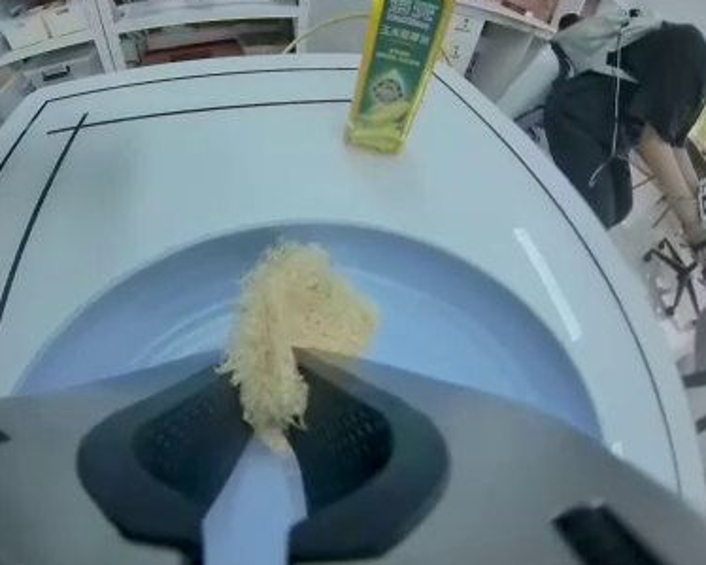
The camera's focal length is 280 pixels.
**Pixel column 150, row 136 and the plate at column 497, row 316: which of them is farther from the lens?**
pixel column 150, row 136

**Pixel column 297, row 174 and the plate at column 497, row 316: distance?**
About 15.0 centimetres apart.

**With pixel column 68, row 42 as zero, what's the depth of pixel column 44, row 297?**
Close to -47.1 centimetres.

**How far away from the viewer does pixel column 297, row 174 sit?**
Its depth is about 19.0 centimetres.

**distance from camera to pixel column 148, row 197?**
About 15.2 centimetres.

